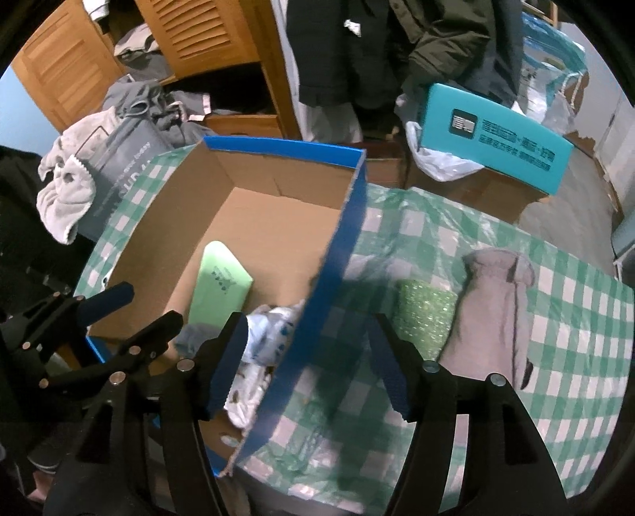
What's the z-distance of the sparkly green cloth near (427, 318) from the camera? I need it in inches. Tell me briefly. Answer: About 9.0 inches from the camera.
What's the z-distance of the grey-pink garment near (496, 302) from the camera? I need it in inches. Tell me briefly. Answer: About 7.5 inches from the camera.
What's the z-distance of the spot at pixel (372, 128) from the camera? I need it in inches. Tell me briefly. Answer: About 29.0 inches from the camera.
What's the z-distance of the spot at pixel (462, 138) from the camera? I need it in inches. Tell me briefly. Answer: About 14.0 inches from the camera.
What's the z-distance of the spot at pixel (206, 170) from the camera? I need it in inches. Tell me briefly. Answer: About 12.4 inches from the camera.
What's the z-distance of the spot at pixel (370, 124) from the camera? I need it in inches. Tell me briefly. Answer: About 28.6 inches from the camera.
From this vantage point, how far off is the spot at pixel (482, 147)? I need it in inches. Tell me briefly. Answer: Around 13.6 inches.
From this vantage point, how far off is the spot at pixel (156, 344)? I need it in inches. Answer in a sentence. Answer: I'd say 4.6 inches.
